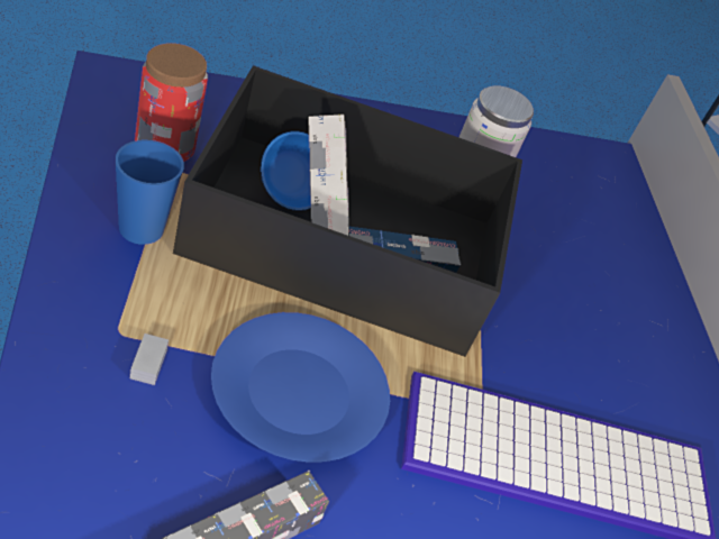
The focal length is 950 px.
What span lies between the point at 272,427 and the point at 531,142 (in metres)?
0.722

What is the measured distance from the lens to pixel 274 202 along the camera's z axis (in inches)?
49.76

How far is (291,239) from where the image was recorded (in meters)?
1.099

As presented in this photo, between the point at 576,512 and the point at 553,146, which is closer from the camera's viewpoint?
the point at 576,512

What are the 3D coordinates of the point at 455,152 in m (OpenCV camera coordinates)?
(0.128, -0.157, 1.276)

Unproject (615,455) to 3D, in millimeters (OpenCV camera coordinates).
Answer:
(292, 213, 1099)

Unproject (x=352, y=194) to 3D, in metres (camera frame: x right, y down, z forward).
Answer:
(-0.010, -0.103, 1.315)

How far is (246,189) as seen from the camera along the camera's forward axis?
1.268 metres

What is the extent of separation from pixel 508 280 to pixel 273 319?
0.350 metres

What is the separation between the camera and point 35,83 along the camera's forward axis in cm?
249.9

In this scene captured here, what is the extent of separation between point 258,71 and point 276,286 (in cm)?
30.3

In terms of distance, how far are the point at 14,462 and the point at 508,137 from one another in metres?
0.756

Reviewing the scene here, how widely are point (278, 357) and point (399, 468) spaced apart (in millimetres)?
187

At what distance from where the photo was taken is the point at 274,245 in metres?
1.111

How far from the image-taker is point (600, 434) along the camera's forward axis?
111.5 cm

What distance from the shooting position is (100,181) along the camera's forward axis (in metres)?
1.213

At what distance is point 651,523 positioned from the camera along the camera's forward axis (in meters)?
1.050

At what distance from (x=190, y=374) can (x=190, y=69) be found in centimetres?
39.3

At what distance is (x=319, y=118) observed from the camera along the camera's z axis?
1.197 m
